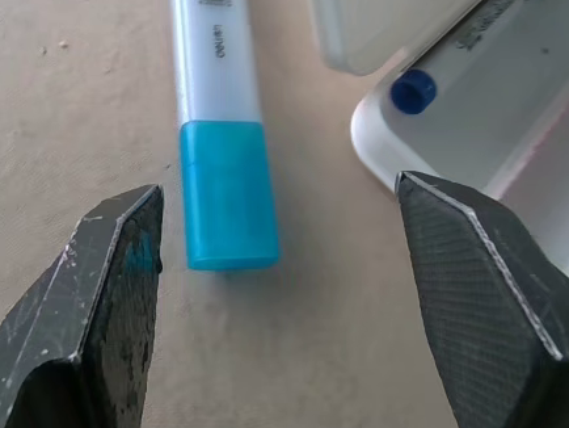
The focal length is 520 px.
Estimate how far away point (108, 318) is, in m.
0.065
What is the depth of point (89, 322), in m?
0.062
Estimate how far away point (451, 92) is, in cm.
15.8
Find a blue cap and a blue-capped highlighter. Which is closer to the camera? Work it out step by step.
Blue cap: pixel (414, 87), depth ≈ 14.8 cm
Blue-capped highlighter: pixel (228, 198), depth ≈ 12.4 cm
Compare the depths: 12.4 < 14.8
Closer to the camera: blue-capped highlighter
